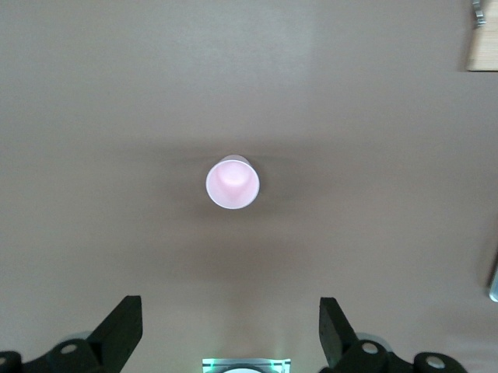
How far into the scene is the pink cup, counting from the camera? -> 0.518 m
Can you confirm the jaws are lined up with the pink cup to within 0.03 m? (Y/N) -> N
